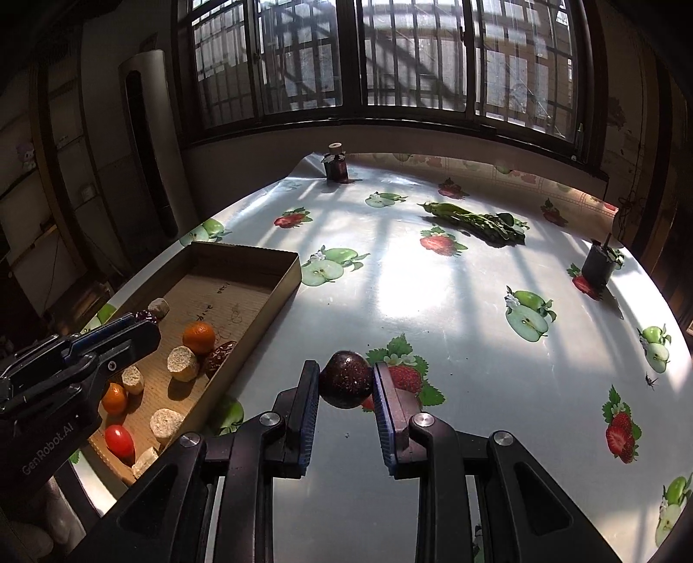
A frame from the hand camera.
| estimated width of the dark round fruit at (345, 383) | 23 mm |
| the orange at (198, 335) depth from viewpoint | 227 mm |
| depth reading for the dark round fruit at (345, 383) | 106 mm |
